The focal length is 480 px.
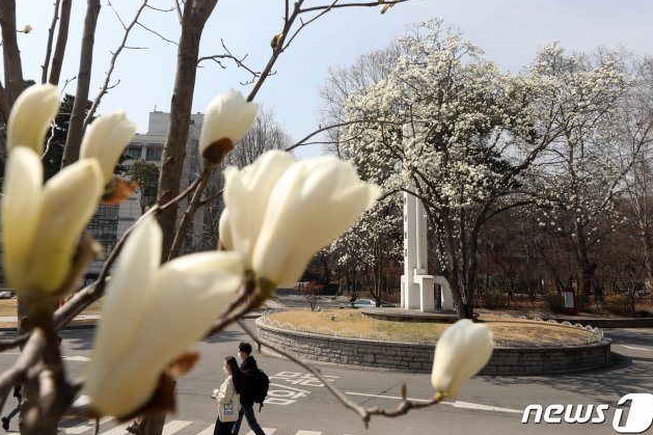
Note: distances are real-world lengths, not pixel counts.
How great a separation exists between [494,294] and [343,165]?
27.4 metres

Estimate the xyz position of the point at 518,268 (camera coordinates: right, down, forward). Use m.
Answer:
(10.82, 2.87, 27.02)

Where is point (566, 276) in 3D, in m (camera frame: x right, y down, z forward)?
(13.76, 3.40, 27.50)

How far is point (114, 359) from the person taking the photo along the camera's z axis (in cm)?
35

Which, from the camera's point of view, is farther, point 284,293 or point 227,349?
point 284,293

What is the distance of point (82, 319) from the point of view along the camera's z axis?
16.7 meters

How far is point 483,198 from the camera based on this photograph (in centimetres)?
1289

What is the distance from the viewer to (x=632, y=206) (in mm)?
22922

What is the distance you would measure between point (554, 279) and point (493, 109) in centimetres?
1790

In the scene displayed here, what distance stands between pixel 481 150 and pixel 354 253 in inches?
566

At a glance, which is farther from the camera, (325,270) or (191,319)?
(325,270)

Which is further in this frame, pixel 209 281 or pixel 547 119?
pixel 547 119

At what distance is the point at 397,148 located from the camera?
41.7ft

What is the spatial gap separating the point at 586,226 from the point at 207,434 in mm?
21152

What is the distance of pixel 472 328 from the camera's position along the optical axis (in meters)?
0.72

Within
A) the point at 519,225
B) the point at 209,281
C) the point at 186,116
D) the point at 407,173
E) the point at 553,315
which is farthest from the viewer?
the point at 519,225

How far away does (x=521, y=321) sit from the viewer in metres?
13.2

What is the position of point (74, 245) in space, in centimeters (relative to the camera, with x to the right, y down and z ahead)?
(-20, 2, 38)

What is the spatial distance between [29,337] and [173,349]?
0.97 feet

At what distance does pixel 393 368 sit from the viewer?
1009 centimetres

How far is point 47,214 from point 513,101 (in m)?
14.2

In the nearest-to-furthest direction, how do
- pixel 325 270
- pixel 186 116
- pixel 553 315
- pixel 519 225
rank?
pixel 186 116 → pixel 553 315 → pixel 519 225 → pixel 325 270

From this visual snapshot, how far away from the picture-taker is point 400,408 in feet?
2.28
